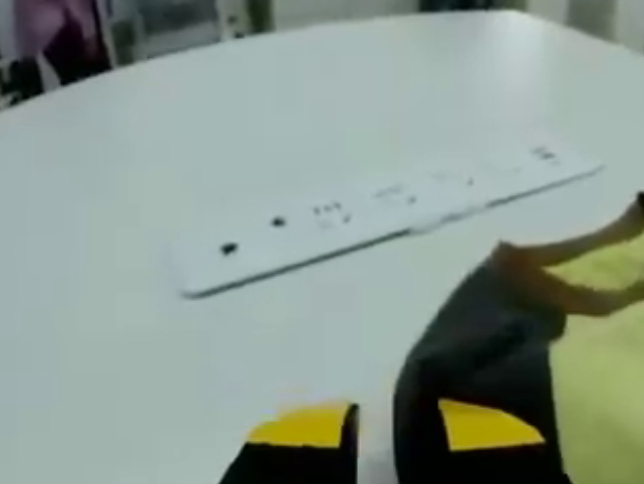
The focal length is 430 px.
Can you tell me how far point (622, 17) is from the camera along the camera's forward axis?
9.126ft

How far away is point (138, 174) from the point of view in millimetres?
326

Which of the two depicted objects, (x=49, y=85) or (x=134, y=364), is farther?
(x=49, y=85)

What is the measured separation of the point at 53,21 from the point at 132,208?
1.192 metres

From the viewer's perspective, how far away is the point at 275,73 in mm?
500

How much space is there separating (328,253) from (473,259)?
0.251ft

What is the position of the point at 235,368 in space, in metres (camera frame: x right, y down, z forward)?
(-0.039, 0.054, 0.177)

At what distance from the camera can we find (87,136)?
41.9 centimetres

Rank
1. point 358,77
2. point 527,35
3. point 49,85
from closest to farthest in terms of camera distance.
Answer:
1. point 358,77
2. point 527,35
3. point 49,85

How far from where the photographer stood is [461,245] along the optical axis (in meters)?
0.222

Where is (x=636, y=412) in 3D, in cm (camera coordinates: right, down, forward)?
(9.2, 5.4, 9.6)

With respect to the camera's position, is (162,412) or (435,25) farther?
(435,25)

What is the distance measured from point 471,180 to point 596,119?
18.6cm

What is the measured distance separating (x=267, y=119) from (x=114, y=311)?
0.764 feet

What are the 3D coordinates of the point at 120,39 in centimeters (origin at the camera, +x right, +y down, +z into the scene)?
(-96.8, -89.9, 166.2)

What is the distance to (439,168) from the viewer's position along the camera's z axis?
284 millimetres

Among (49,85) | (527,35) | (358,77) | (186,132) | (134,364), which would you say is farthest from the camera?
(49,85)

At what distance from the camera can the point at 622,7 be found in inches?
106.95

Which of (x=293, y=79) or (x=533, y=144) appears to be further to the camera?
(x=293, y=79)

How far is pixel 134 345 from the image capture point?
0.191m

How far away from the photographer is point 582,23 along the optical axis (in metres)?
2.890

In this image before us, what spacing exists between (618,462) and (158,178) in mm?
329

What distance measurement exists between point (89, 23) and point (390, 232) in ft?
4.385
